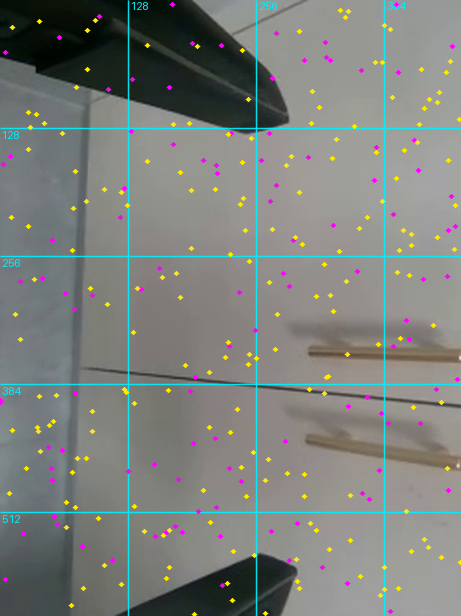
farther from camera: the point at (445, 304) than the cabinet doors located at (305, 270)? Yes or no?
No.
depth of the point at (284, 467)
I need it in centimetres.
54.8
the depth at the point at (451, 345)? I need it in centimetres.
43.4
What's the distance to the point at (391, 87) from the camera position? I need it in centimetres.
48.2
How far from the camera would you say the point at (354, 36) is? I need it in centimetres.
51.4
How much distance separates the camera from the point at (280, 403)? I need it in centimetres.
55.6
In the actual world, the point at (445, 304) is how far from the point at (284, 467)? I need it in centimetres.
22.0
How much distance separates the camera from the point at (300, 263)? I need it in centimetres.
54.5
